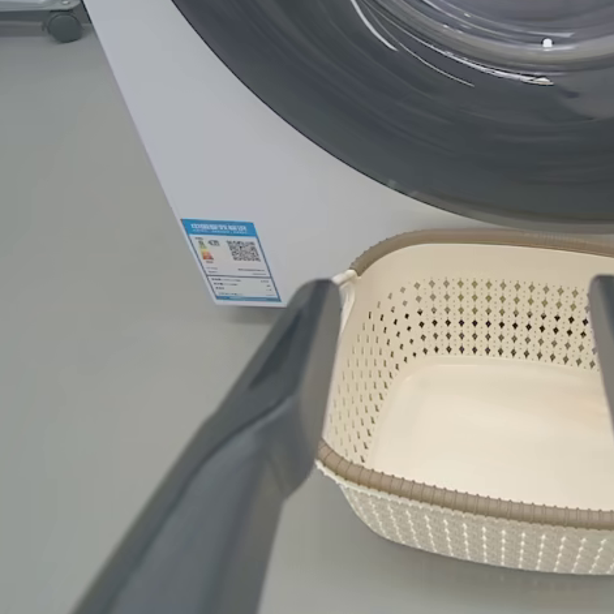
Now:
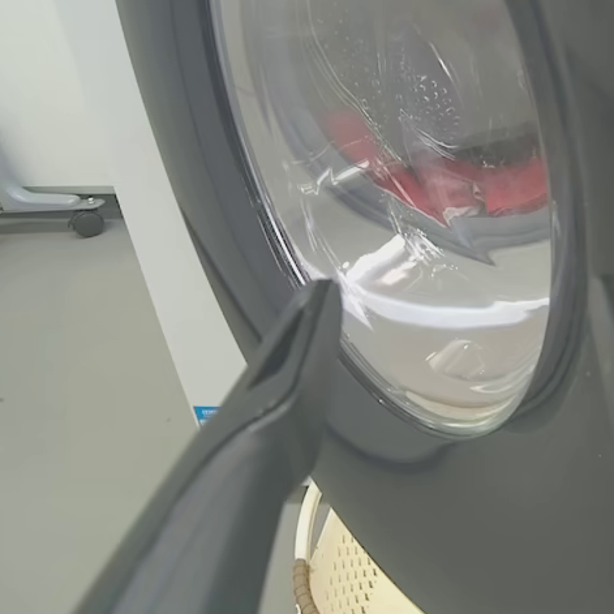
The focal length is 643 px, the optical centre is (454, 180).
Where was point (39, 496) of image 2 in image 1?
[24, 308]
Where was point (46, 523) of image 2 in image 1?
[31, 335]
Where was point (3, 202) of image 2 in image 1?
out of view
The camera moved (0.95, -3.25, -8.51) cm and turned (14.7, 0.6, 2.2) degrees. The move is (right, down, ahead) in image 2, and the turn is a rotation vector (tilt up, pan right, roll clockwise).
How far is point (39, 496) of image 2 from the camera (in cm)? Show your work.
In image 1: (24, 308)
Lens distortion: too large to triangulate
Depth by eye ≈ 62.9 cm
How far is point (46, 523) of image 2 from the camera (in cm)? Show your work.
In image 1: (31, 335)
Lens distortion: too large to triangulate
Depth by eye ≈ 60.3 cm
